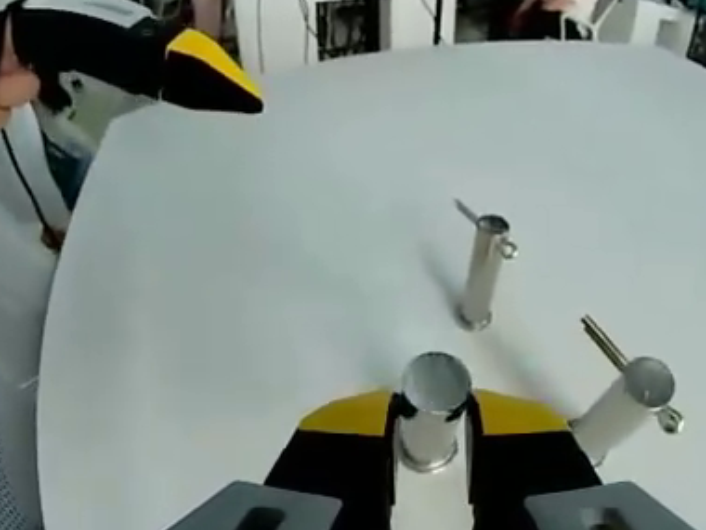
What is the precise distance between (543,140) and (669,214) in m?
0.134

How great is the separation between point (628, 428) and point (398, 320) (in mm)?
121

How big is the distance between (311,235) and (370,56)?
366 millimetres

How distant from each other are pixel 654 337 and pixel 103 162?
1.579 ft

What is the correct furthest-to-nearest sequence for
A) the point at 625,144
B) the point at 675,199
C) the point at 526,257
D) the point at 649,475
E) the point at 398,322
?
the point at 625,144 > the point at 675,199 > the point at 526,257 > the point at 398,322 > the point at 649,475

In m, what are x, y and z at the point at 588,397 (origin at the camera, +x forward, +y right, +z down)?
(0.152, 0.106, 0.065)

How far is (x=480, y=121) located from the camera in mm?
339

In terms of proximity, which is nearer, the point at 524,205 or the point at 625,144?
the point at 524,205

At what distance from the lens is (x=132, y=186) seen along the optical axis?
0.301 meters

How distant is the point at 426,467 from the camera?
0.139 meters

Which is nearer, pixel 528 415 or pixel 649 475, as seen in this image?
pixel 528 415

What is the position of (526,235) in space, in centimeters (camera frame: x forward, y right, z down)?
(23.0, 10.9, -1.7)

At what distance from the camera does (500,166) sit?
28.4 centimetres

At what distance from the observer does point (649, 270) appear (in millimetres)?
197

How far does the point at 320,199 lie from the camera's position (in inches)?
10.60

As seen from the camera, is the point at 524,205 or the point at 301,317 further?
the point at 524,205

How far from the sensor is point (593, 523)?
0.044m

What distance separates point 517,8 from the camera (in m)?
1.881

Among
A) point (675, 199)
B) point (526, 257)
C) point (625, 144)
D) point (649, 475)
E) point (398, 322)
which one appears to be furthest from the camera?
point (625, 144)

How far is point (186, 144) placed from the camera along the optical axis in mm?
345

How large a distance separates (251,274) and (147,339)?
73mm

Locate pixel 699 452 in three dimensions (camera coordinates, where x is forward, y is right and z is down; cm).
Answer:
(11.5, 15.6, 9.8)

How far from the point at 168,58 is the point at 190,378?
0.472ft
